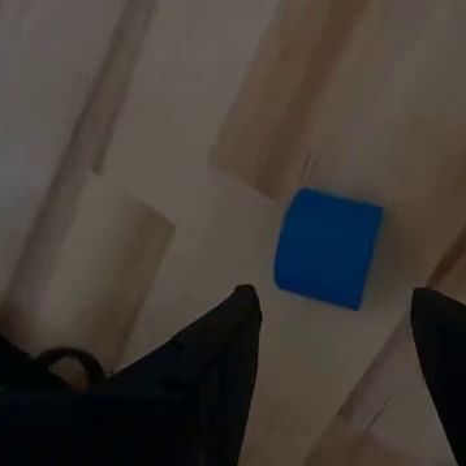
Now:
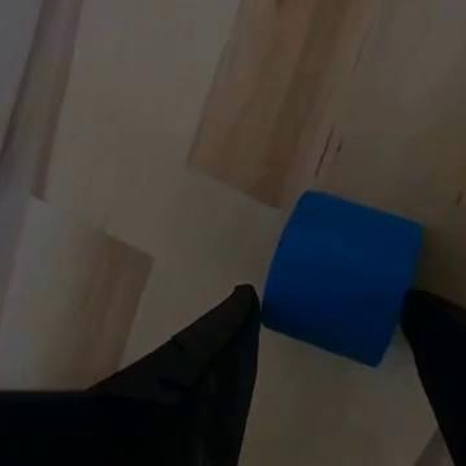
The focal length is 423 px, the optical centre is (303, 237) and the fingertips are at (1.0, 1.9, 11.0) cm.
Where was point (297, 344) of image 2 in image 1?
[297, 298]
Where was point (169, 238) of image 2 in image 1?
[191, 213]
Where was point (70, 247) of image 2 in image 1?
[116, 212]
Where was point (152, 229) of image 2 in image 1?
[179, 205]
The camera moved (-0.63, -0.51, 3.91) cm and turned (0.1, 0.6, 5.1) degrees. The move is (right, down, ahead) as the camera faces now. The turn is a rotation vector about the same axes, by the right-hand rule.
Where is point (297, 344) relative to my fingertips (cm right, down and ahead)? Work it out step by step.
Match in image 1: (297, 298)
Lens distortion: small
With the camera's turn undone = (297, 298) rotated by (-0.1, -0.6, -5.1) degrees = (298, 299)
Parallax in y = 299 - 344 = -45 px
Pixels from centre = 299 - 237 = 62 px
Depth = (focal length × move down - pixels from centre × move ahead) / parallax = (423 × (-0.51) - 62 × 3.91) / (-45) = (-215.73 - 242.42) / (-45) = -458.15 / (-45) = 10.2 cm
Right of the camera = (x - centre x) × depth / focal length = (297 - 303) × 10.2 / 423 = -0.1 cm
Down from the camera = (y - centre y) × depth / focal length = (344 - 237) × 10.2 / 423 = 2.6 cm
Offset = (right, down, depth) - fingertips = (-0.1, 2.6, 10.2) - (1.0, 1.9, 11.0) = (-1.1, 0.7, -0.8) cm
Is that point where the fingertips would close? yes
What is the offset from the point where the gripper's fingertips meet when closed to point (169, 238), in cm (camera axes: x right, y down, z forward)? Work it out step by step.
Match in image 1: (191, 213)
Lens distortion: small
With the camera's turn undone = (191, 213) rotated by (-0.1, -0.6, -5.1) degrees = (185, 224)
Parallax in x = 185 - 169 = 16 px
Pixels from centre = 185 - 303 = -118 px
Depth = (focal length × move right - pixels from centre × move ahead) / parallax = (423 × (-0.63) - (-118) × 3.91) / 16 = (-266.49 - (-461.38)) / 16 = 194.89 / 16 = 12.2 cm
Right of the camera = (x - centre x) × depth / focal length = (169 - 303) × 12.2 / 423 = -3.9 cm
Down from the camera = (y - centre y) × depth / focal length = (238 - 237) × 12.2 / 423 = 0.0 cm
Offset = (right, down, depth) - fingertips = (-3.9, 0.0, 12.2) - (1.0, 1.9, 11.0) = (-4.9, -1.9, 1.2) cm
Is that point where the fingertips would close? no
